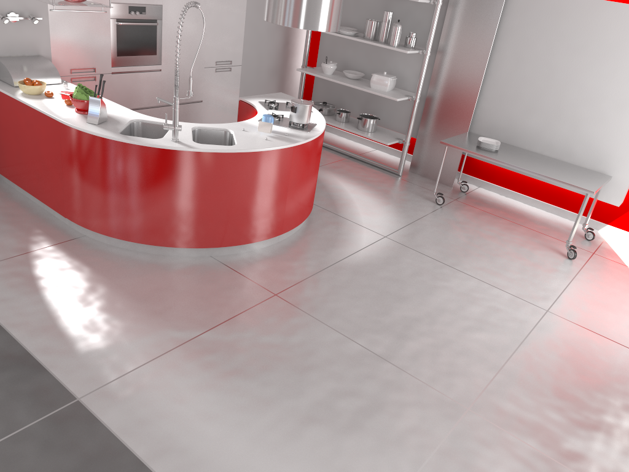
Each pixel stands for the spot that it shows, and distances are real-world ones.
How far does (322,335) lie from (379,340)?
0.38 meters

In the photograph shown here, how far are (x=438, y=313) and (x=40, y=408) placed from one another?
2618 millimetres

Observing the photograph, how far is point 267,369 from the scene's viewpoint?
125 inches

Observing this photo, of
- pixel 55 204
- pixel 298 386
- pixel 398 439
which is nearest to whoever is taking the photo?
pixel 398 439

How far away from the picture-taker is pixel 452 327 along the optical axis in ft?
12.6

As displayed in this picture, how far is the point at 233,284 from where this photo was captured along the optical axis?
12.9 feet

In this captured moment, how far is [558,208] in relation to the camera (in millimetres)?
6095

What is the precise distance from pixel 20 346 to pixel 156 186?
136 cm

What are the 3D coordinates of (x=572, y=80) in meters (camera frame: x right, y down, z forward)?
(2.56, -1.54, 5.40)

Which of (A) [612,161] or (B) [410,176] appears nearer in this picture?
(A) [612,161]

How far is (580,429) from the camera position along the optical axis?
3113 mm

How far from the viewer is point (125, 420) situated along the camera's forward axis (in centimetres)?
270

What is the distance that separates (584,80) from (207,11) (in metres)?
4.00

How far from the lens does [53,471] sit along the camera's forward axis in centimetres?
240

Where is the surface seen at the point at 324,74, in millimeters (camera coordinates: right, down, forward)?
(124, -1988, 6690)

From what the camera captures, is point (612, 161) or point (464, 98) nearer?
point (612, 161)

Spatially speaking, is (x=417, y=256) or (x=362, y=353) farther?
(x=417, y=256)

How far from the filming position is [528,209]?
6167mm

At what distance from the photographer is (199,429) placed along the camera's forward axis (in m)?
2.72

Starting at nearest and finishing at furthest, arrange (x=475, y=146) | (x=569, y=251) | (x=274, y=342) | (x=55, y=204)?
(x=274, y=342) < (x=55, y=204) < (x=569, y=251) < (x=475, y=146)

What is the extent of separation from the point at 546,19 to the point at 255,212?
3.59 meters

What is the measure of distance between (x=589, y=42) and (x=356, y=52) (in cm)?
268

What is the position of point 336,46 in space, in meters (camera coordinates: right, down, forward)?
(0.29, -2.43, 6.97)
